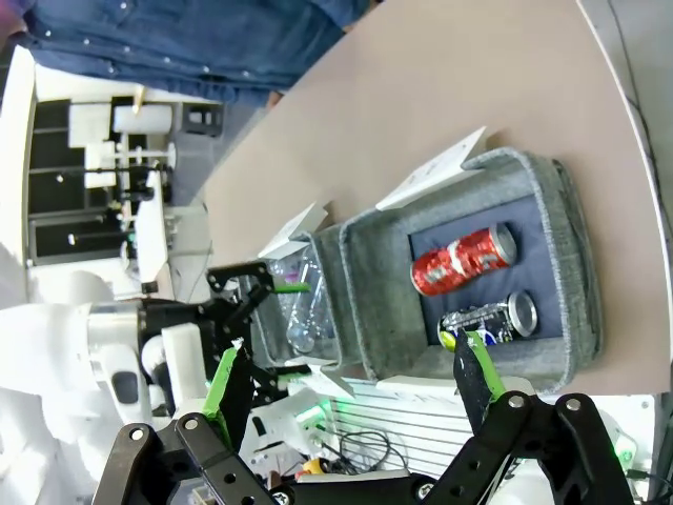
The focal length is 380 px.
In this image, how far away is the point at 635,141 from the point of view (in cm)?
25.7

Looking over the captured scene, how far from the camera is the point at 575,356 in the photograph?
273 millimetres

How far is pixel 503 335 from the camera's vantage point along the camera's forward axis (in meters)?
0.392

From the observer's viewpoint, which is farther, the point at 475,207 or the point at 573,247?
the point at 475,207

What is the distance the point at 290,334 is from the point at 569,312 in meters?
0.591

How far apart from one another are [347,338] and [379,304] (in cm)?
7.1

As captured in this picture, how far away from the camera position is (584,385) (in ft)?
1.058

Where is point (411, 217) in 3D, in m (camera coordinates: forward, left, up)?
(0.506, -0.111, 0.061)

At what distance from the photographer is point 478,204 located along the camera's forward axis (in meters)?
0.419

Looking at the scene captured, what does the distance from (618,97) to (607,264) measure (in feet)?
0.528

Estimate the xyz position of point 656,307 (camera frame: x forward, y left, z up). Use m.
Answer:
(0.255, -0.297, -0.041)

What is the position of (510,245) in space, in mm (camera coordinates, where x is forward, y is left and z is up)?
(380, -194, 18)

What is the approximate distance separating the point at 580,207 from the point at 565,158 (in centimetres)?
5.3

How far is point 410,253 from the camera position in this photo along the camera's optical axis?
538 millimetres

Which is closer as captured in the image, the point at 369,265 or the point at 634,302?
the point at 634,302

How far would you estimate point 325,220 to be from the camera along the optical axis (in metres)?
0.735

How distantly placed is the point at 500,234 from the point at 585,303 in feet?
0.407

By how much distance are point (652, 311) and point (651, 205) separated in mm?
96

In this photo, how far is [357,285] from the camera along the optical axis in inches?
20.49

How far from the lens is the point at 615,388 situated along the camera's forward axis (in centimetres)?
29.0
